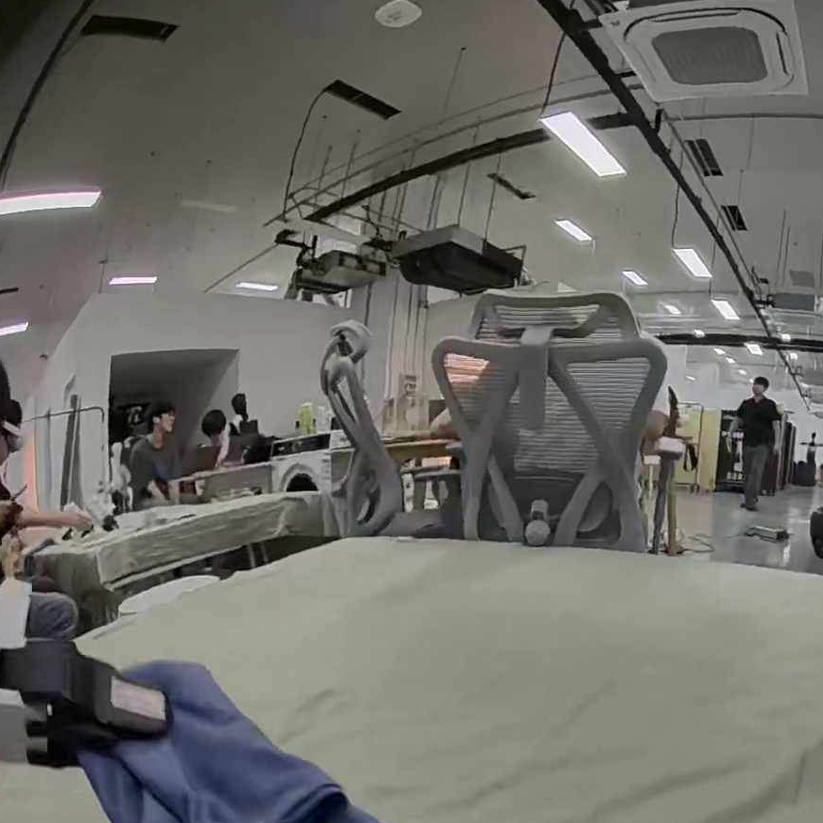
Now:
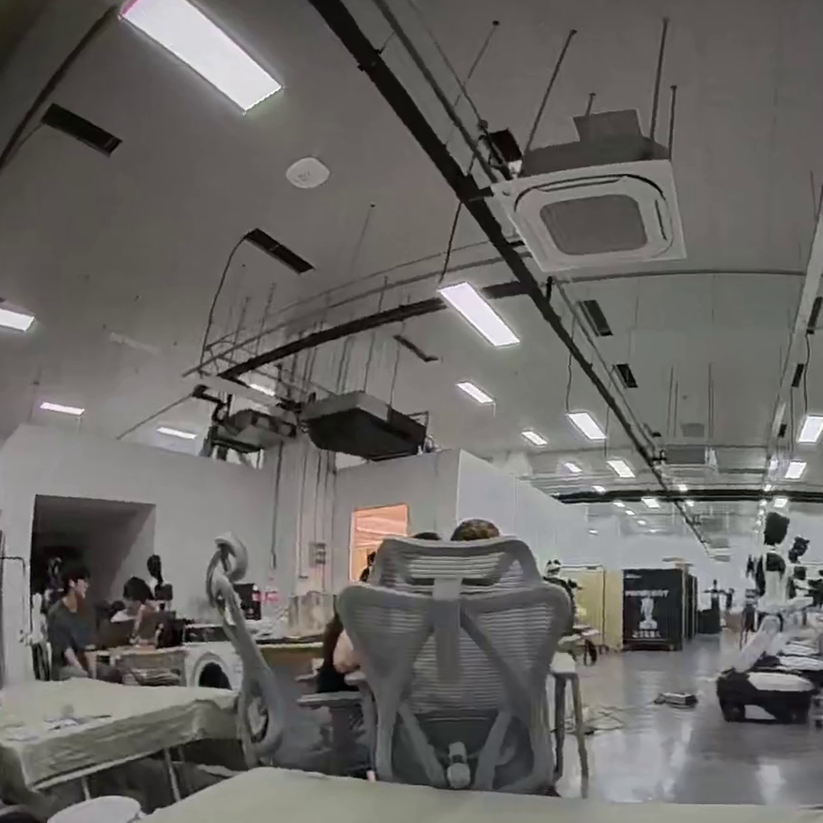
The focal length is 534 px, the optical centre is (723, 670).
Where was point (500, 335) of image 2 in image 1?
[604, 165]
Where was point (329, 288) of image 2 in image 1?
[418, 129]
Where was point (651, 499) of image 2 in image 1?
[754, 345]
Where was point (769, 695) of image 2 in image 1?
out of view
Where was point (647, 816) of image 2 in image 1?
[747, 573]
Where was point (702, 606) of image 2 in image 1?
[798, 457]
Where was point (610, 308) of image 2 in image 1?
[721, 148]
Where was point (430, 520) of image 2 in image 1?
hidden
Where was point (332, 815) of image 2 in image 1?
[420, 559]
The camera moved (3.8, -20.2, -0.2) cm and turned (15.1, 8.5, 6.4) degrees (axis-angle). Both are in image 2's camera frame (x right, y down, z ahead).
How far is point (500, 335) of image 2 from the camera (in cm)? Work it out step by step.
Same point in image 1: (604, 165)
Lens distortion: too large to triangulate
Depth: about 397.5 cm
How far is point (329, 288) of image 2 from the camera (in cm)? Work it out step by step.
Same point in image 1: (418, 129)
Lens distortion: too large to triangulate
Depth: about 405.8 cm
